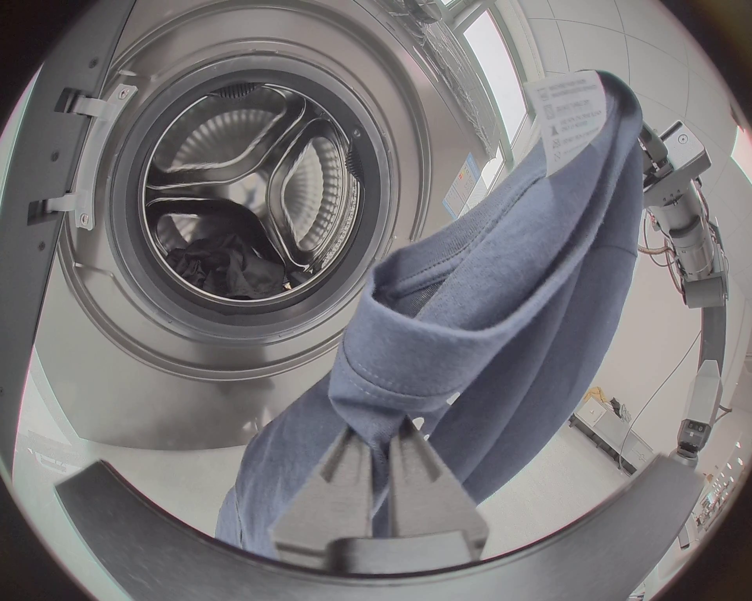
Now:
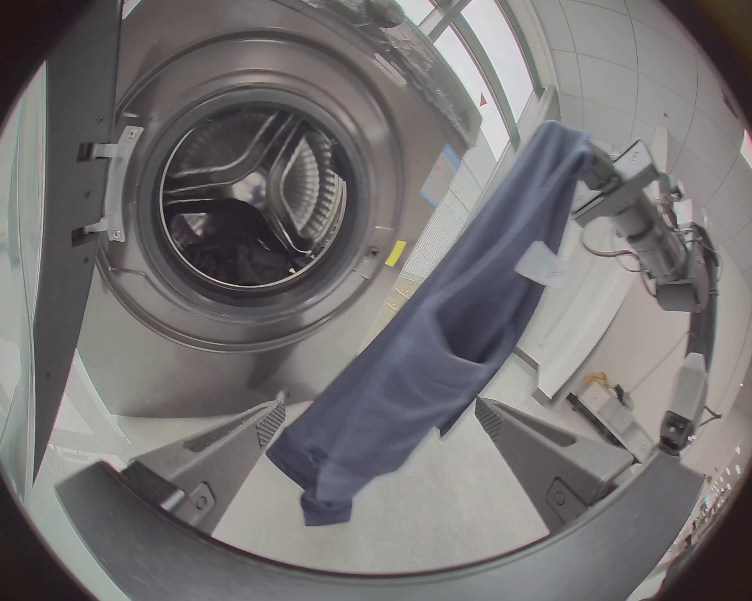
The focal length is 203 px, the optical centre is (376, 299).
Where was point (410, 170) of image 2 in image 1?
[434, 176]
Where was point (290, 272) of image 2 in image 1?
[286, 288]
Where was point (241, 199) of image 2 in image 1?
[238, 202]
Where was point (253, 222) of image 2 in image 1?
[249, 229]
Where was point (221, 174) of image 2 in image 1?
[217, 172]
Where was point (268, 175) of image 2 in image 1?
[269, 178]
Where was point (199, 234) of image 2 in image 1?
[187, 239]
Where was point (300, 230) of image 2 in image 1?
[299, 242]
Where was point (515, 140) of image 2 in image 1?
[509, 161]
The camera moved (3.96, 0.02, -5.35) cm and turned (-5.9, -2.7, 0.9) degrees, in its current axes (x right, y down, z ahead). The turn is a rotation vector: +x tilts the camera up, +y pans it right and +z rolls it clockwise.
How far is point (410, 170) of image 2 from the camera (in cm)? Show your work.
Match in image 1: (434, 176)
Lens distortion: too large to triangulate
Depth by eye ≈ 30.1 cm
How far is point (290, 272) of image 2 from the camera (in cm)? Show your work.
Match in image 1: (286, 288)
Lens distortion: small
Without the rotation = (286, 288) rotated by (5.9, 2.7, -0.9) degrees = (296, 269)
Shift in x = 296 - 290 = 6 px, too small to triangulate
Depth by eye ≈ 41.9 cm
